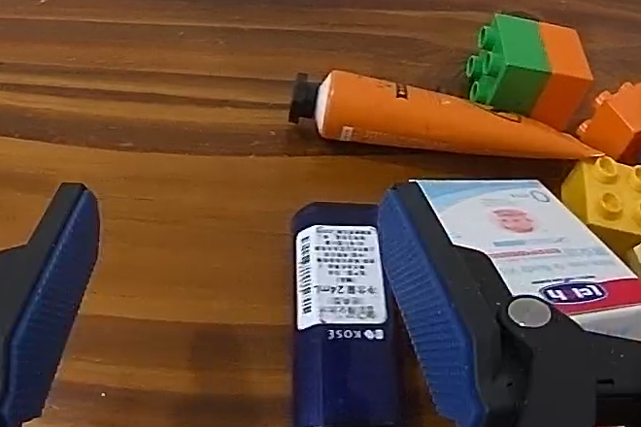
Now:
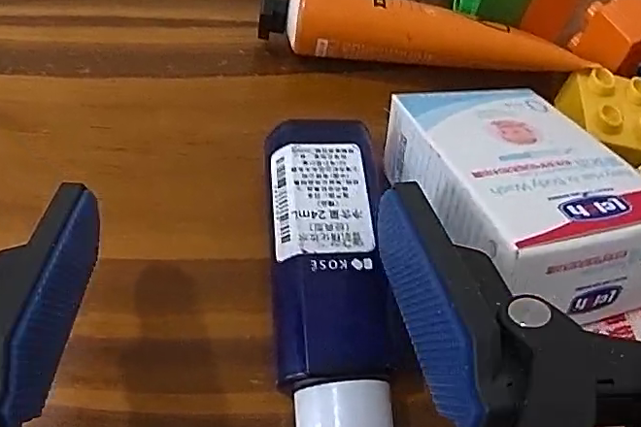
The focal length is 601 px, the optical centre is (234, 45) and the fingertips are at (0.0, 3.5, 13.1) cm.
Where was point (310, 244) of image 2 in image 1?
[329, 316]
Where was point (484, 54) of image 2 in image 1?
[495, 144]
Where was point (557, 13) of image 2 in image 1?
[567, 102]
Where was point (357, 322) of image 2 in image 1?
[367, 384]
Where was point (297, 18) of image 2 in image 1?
[325, 106]
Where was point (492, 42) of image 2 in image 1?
[504, 132]
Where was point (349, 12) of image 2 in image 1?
[373, 101]
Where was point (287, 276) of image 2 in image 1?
[306, 342]
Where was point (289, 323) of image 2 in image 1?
[306, 383]
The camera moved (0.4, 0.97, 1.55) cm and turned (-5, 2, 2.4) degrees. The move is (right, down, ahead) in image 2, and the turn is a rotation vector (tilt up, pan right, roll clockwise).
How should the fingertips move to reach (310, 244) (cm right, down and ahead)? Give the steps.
Same point in image 1: (329, 316)
Lens distortion: too large to triangulate
Depth: about 12.6 cm
Right of the camera: about 1.7 cm
Down from the camera: about 4.4 cm
From the fingertips = (right, down, depth) - fingertips = (1.7, 4.4, 12.6) - (0.0, 3.5, 13.1) = (1.7, 0.9, -0.5) cm
Is that point where the fingertips would close? yes
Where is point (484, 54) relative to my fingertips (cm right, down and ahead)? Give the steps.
Same point in image 1: (495, 144)
Lens distortion: too large to triangulate
Depth: about 17.6 cm
Right of the camera: about 7.8 cm
Down from the camera: about 0.3 cm
From the fingertips = (right, down, depth) - fingertips = (7.8, 0.3, 17.6) - (0.0, 3.5, 13.1) = (7.8, -3.2, 4.5) cm
Is that point where the fingertips would close? no
